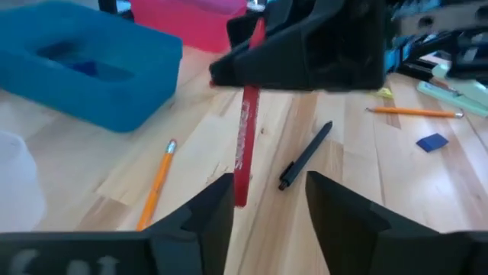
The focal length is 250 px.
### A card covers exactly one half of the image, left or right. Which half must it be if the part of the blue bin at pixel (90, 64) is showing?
right

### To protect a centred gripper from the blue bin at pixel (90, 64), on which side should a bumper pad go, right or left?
left

